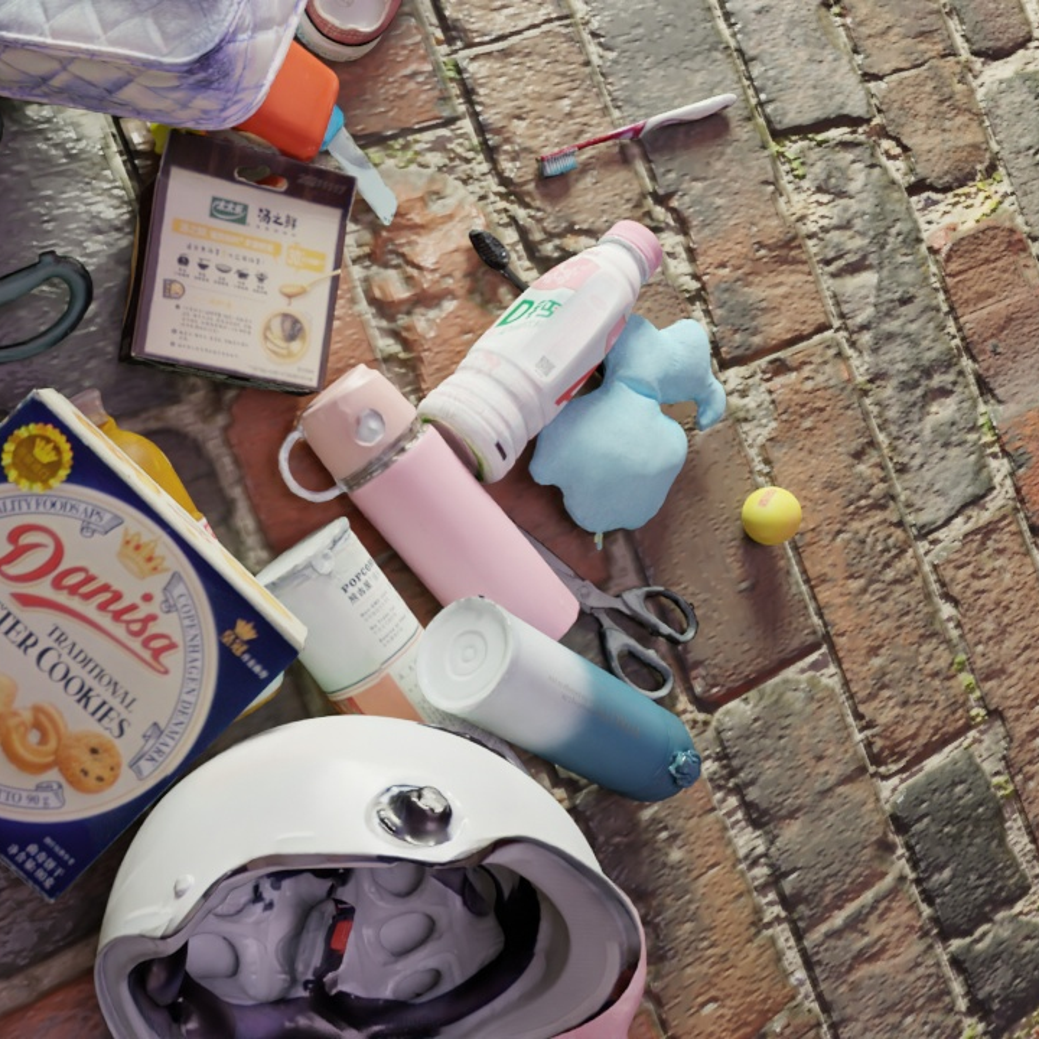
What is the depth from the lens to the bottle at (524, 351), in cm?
82.8
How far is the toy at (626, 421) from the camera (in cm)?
86.8
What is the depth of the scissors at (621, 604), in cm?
85.7
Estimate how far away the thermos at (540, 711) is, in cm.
76.7
